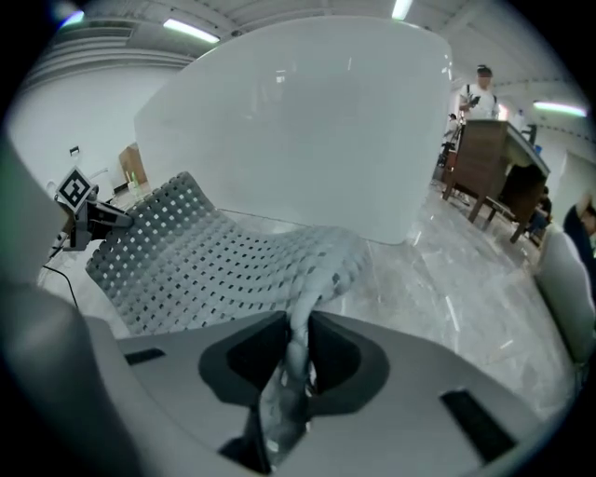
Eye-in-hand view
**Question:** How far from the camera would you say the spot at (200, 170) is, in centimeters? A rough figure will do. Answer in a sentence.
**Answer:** The spot at (200, 170) is at a depth of 44 centimeters.

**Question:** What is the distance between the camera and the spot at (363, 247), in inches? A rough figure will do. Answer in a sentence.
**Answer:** The estimated depth of the spot at (363, 247) from the camera is 14 inches.

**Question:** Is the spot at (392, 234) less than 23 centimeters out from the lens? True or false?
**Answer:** False.

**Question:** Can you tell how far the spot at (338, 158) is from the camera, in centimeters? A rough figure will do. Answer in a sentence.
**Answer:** Seen from the camera, the spot at (338, 158) lies at a depth of 30 centimeters.

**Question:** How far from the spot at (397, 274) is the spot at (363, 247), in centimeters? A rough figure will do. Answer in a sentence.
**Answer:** A string stretched from the spot at (363, 247) to the spot at (397, 274) would measure 11 centimeters.

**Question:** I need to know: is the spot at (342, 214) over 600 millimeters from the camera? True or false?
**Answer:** False.

